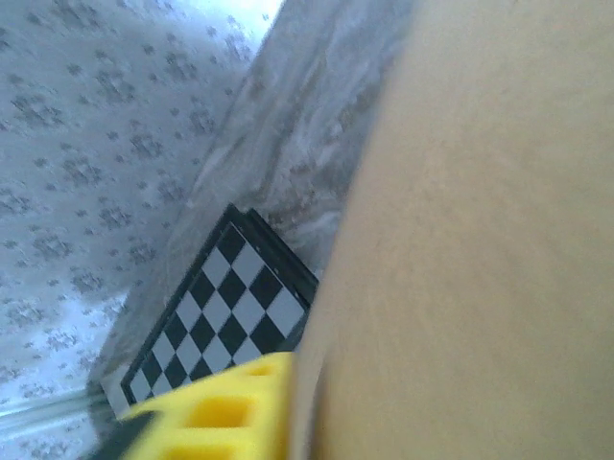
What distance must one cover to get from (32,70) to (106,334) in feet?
1.448

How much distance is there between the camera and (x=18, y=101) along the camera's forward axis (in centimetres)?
39.3

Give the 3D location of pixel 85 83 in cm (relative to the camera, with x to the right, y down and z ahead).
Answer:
(-25.8, -16.8, 42.6)

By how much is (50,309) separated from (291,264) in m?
0.387

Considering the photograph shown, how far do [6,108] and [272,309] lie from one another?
0.353 m

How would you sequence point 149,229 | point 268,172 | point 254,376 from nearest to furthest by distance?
point 254,376 → point 268,172 → point 149,229

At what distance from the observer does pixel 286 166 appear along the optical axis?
0.496 metres

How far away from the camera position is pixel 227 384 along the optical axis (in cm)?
7.2

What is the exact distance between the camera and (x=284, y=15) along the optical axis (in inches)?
20.75

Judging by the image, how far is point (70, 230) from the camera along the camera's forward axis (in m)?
0.506

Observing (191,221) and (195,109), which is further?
(191,221)

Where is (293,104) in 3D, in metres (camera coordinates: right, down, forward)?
(-0.025, -0.167, 0.500)

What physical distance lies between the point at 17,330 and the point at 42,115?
320 millimetres

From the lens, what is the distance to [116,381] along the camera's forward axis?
670 millimetres

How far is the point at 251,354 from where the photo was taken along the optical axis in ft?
1.448

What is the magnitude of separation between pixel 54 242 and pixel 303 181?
34.6 centimetres

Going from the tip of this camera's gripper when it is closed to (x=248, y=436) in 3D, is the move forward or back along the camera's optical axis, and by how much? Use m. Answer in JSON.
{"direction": "back", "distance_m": 0.036}

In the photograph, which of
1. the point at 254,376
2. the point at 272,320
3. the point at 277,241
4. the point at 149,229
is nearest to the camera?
the point at 254,376

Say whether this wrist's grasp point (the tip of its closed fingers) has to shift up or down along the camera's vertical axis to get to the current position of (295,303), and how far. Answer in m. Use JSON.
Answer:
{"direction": "down", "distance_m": 0.045}

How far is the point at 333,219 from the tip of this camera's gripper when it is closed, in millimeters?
356

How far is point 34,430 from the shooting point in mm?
607

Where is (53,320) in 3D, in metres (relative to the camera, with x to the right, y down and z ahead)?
(-0.391, 0.136, 0.563)

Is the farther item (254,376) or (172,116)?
(172,116)

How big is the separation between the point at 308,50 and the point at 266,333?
14.35 inches

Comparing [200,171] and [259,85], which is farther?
[200,171]

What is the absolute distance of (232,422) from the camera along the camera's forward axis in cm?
7.1

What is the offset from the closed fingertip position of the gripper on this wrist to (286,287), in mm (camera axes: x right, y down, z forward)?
(-30, 29, 330)
